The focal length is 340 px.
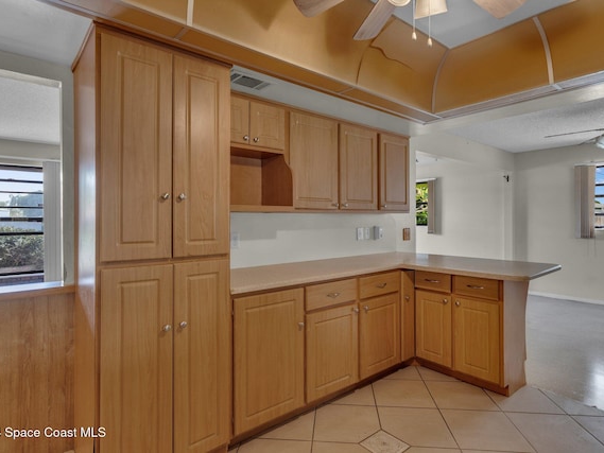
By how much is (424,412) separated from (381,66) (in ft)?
8.12

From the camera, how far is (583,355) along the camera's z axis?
10.8ft

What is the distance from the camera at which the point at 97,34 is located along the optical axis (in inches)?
59.5

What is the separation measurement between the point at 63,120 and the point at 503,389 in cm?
340

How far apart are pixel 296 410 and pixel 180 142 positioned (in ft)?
5.84

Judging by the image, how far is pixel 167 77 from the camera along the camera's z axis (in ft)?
5.53

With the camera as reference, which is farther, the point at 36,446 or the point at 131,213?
the point at 36,446

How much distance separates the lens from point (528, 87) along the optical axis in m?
2.45

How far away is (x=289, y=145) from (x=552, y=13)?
1882 millimetres

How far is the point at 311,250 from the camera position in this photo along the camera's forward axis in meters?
3.04

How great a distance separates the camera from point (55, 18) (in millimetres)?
1563

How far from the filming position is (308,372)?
88.4 inches

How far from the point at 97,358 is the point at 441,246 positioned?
245 inches

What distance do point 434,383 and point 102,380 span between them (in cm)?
236

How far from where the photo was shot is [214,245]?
186cm

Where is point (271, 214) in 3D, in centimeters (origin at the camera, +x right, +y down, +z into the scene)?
(-25, -9, 274)

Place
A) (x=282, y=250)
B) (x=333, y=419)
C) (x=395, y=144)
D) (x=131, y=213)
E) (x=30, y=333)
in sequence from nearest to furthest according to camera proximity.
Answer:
(x=131, y=213)
(x=30, y=333)
(x=333, y=419)
(x=282, y=250)
(x=395, y=144)

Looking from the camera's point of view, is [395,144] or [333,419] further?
[395,144]

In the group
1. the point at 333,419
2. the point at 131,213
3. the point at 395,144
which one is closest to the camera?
the point at 131,213

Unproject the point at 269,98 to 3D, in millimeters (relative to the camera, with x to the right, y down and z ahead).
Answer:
(-253, -990, 2644)

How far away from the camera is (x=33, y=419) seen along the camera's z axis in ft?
6.19

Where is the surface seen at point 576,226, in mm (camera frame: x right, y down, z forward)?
(4332, -1, 5412)

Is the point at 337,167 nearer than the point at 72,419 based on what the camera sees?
No
